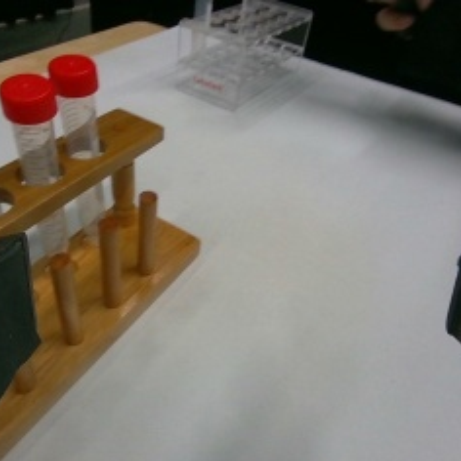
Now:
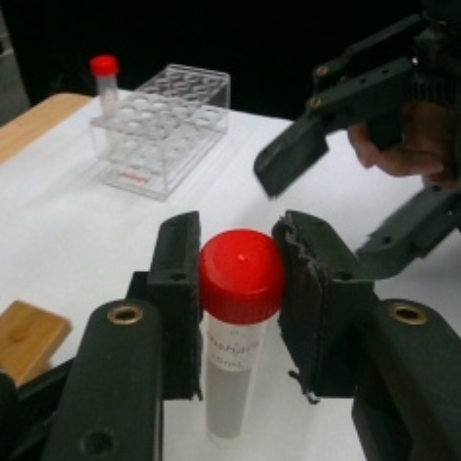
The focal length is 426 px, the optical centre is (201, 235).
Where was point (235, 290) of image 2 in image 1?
moved
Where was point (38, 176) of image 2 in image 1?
[117, 73]
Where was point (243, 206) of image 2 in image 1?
[306, 128]
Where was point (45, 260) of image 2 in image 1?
hidden
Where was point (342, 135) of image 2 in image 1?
[408, 95]
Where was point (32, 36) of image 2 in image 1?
out of view
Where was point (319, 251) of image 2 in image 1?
on the gripper
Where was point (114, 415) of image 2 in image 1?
on the gripper
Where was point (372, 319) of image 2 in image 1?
on the gripper
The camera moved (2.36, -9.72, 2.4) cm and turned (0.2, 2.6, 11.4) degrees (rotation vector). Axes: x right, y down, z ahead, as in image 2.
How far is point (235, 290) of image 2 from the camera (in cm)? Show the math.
In image 1: it moved, so can't triangulate
Estimated depth ≈ 8.4 cm
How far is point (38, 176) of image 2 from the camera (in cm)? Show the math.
In image 1: (117, 73)
Lens distortion: small
Corrected for the turn = (117, 73) rotated by (-0.2, -2.6, -11.4) degrees = (66, 95)
Shift in y = 95 − 176 = -81 px
Pixels from centre = 95 − 235 = -140 px
Depth = (focal length × move down − pixels from centre × move ahead) ÷ shift = (426 × (-9.72) − (-140) × 2.4) ÷ (-81) = (-4140.72 − (-336)) ÷ (-81) = -3804.72 ÷ (-81) = 47.0 cm
